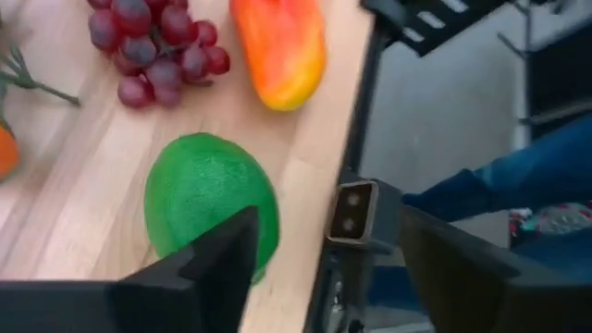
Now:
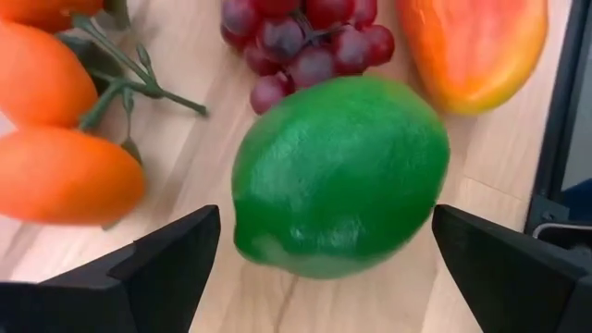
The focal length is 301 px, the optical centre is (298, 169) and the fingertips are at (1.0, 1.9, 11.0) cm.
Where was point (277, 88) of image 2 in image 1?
[139, 86]
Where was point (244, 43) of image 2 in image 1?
[112, 50]
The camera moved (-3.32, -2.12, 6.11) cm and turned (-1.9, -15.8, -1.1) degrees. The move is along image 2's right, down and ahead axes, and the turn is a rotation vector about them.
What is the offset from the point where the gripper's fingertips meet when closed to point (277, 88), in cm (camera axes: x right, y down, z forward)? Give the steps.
Match in image 1: (139, 86)
Lens distortion: small
With the camera's turn undone = (139, 86) rotated by (1.9, 15.8, 1.1) degrees = (234, 82)
Disparity in x = 234 - 277 = -43 px
Pixels from centre = 234 - 298 = -64 px
Depth = (focal length · move right - pixels from centre · move ahead) / disparity = (301 · (-3.32) - (-64) · 6.11) / (-43) = (-999.32 - (-391.04)) / (-43) = -608.28 / (-43) = 14.1 cm
Right of the camera = (x - centre x) · depth / focal length = (277 - 298) · 14.1 / 301 = -1.0 cm
Down from the camera = (y - centre y) · depth / focal length = (88 - 169) · 14.1 / 301 = -3.8 cm
Offset = (right, down, depth) - fingertips = (-1.0, -3.8, 14.1) - (1.0, 1.9, 11.0) = (-2.0, -5.7, 3.1) cm
Between the fingers? no
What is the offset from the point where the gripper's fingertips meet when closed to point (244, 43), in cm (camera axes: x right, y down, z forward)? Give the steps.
Match in image 1: (112, 50)
Lens distortion: small, but the point shifts too little to triangulate reliably
Estimated depth ≈ 13.7 cm
Right of the camera = (x - centre x) · depth / focal length = (244 - 298) · 13.7 / 301 = -2.5 cm
Down from the camera = (y - centre y) · depth / focal length = (43 - 169) · 13.7 / 301 = -5.7 cm
Offset = (right, down, depth) - fingertips = (-2.5, -5.7, 13.7) - (1.0, 1.9, 11.0) = (-3.5, -7.6, 2.7) cm
Between the fingers? no
